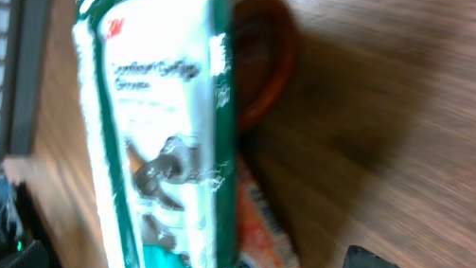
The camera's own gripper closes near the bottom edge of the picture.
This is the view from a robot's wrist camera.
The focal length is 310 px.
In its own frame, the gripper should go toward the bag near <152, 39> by 1.6 centimeters left and 6.1 centimeters up.
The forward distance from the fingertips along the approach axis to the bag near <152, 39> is 4.7 centimeters.
